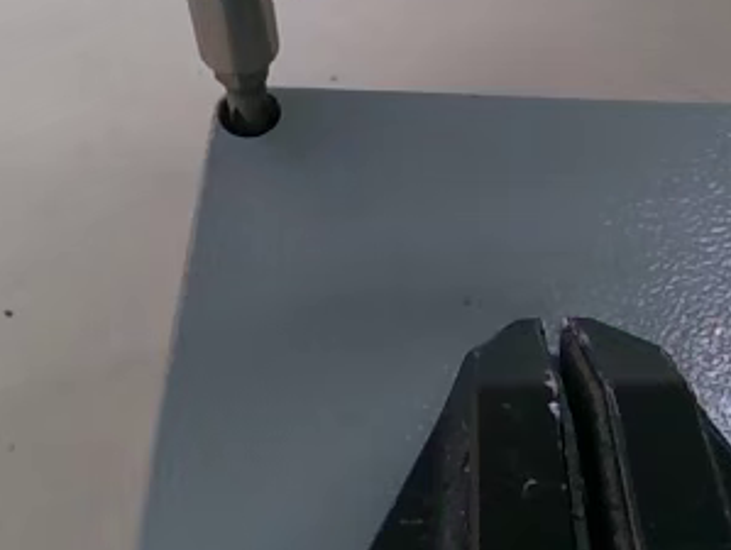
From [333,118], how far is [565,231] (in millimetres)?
31

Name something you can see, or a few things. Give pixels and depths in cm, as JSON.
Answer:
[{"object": "lid", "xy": [512, 265], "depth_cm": 10.6}]

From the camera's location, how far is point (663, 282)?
4.12 inches

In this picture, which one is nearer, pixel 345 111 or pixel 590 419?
pixel 590 419

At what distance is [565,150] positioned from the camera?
0.114 m

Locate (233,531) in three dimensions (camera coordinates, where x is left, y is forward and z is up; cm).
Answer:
(1.3, 9.5, -2.5)

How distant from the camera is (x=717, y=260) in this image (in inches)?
4.17

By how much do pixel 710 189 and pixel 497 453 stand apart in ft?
0.181

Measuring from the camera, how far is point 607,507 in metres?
0.067

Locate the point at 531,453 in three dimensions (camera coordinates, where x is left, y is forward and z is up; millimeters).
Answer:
(-13, 71, -13)

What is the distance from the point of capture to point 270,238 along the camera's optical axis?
112mm

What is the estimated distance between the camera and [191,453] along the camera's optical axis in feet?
0.327

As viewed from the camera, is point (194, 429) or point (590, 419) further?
point (194, 429)

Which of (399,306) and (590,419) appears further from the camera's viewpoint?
(399,306)

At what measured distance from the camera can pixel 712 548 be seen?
6.1 cm

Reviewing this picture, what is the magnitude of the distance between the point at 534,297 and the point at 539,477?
0.125 ft

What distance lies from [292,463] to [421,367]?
0.054 ft

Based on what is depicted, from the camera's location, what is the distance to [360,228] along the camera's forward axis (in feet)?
0.363
